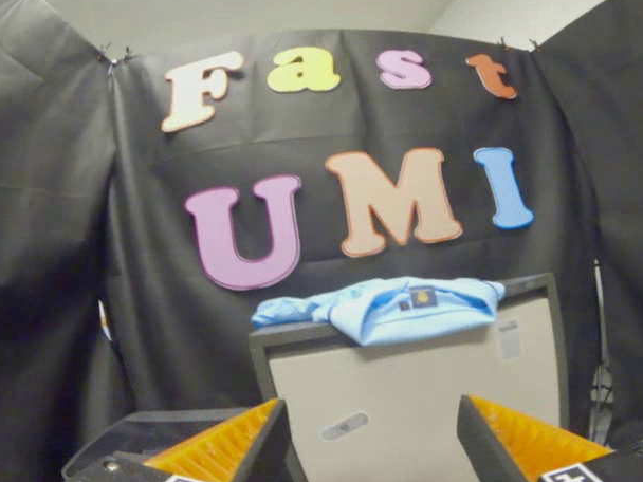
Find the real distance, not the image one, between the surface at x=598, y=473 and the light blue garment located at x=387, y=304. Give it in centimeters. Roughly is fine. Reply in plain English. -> Measured point to point, the surface at x=598, y=473 and the light blue garment located at x=387, y=304 are 29 centimeters apart.
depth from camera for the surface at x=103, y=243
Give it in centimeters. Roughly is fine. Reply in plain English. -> The distance between the camera and the surface at x=103, y=243 comes out to 78 centimeters.
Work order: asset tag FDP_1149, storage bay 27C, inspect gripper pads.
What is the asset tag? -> FDP_1149
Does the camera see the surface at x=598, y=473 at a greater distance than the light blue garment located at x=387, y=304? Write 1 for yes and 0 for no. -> 0
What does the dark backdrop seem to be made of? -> Black fabric or sheeting
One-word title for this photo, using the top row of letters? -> Fast
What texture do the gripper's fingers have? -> The orange inner parts of the fingers have a ribbed texture.
